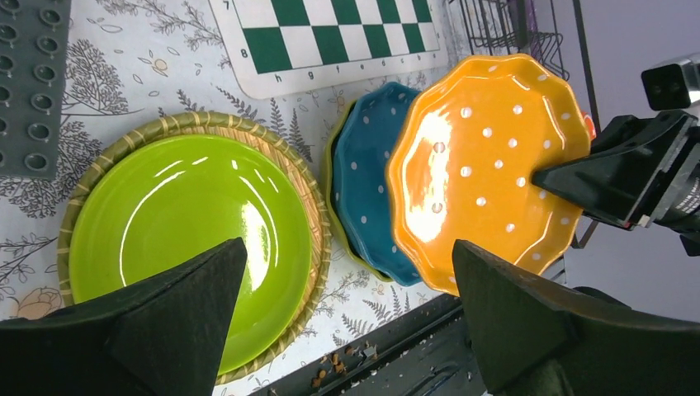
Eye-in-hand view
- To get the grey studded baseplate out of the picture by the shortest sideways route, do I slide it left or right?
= left
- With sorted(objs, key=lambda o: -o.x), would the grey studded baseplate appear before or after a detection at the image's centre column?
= after
